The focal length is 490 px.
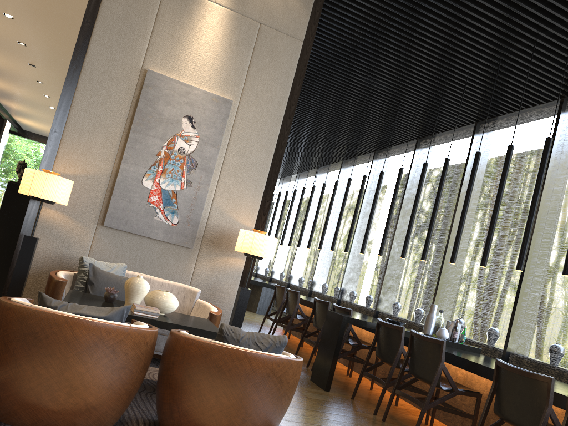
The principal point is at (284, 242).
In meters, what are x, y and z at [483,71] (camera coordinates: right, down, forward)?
(2.38, -2.03, 5.85)

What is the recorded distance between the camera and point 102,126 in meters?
4.45

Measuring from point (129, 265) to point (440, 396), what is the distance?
3.29 meters

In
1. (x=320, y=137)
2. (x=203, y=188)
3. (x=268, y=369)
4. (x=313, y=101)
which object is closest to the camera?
(x=268, y=369)

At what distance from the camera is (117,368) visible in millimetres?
2333

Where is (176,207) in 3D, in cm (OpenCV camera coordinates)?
(-102, -33, 466)

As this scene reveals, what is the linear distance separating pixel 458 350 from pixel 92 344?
4031 mm

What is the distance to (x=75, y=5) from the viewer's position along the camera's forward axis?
8.02 m

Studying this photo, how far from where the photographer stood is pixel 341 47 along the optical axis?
6.14 m

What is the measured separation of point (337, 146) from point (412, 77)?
411 cm

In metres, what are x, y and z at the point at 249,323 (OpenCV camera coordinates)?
(-0.62, 1.45, 8.78)

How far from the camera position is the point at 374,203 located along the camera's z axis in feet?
23.8

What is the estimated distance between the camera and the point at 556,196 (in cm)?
599

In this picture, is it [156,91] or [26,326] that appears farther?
[156,91]

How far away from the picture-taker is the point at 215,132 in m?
4.76

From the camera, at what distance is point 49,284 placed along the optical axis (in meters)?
3.80

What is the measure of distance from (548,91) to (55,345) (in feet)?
20.0

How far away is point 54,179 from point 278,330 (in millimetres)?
5552

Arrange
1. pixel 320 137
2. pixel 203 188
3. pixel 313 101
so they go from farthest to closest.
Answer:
pixel 320 137 → pixel 313 101 → pixel 203 188

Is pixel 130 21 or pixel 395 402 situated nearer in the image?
pixel 130 21

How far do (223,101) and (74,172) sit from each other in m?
1.54

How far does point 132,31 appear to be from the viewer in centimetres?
451

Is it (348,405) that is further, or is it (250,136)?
(250,136)
